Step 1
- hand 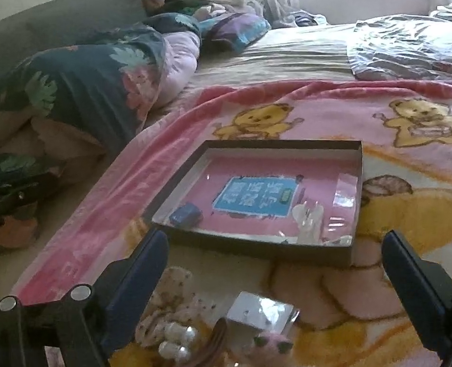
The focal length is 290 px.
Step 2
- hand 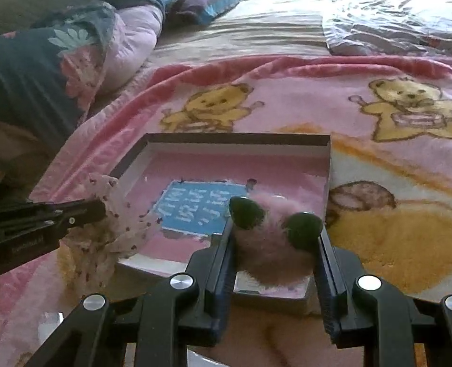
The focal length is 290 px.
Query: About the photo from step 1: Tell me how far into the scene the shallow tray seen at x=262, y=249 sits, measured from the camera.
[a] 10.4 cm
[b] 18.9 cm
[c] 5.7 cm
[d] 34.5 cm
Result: [d]
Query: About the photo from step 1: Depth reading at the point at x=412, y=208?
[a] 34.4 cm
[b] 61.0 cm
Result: [a]
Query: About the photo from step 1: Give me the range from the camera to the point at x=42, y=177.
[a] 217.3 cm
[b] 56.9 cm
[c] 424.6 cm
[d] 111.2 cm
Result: [b]
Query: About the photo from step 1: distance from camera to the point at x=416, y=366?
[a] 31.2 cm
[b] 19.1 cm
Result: [b]
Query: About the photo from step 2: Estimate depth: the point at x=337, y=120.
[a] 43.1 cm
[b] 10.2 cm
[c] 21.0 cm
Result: [a]
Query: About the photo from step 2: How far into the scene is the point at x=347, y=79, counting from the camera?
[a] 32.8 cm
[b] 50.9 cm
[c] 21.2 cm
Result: [b]
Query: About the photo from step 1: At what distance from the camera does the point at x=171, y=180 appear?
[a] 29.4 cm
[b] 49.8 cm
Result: [b]
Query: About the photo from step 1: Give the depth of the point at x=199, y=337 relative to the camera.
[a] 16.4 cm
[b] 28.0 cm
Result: [b]
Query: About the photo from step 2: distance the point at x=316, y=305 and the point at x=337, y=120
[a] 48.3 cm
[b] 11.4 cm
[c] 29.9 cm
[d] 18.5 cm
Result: [c]
